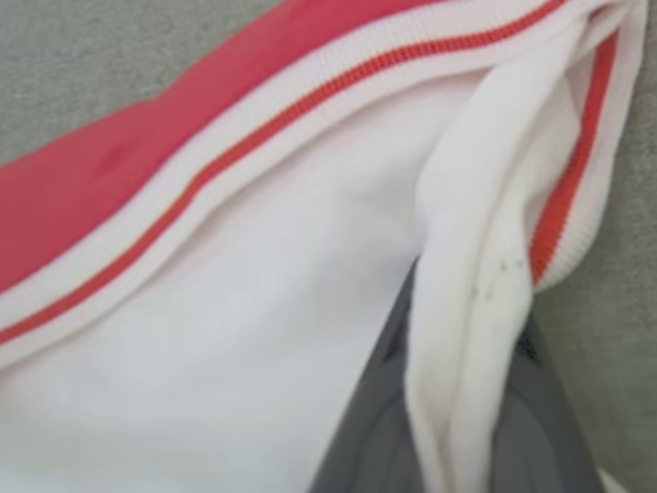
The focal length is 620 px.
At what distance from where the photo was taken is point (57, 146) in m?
0.170

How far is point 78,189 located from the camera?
15.8 centimetres

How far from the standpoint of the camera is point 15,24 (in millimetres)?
206

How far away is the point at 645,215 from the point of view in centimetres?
9.7

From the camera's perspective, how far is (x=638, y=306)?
9.5cm
